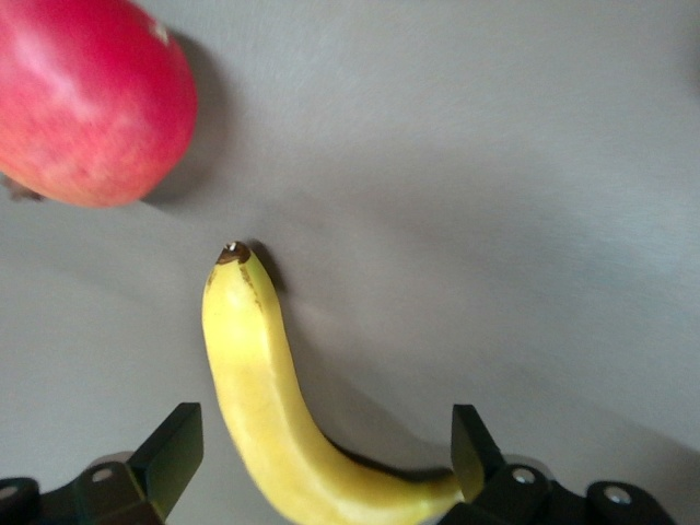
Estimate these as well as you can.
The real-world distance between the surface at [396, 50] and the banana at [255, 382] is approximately 162 millimeters.
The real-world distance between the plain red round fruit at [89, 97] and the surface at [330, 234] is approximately 113 millimeters.
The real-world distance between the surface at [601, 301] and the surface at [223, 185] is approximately 196 millimeters.
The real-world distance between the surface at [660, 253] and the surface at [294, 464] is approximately 206 millimeters.
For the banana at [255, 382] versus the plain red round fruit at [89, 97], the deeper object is the banana.
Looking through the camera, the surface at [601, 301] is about 212 millimeters away.
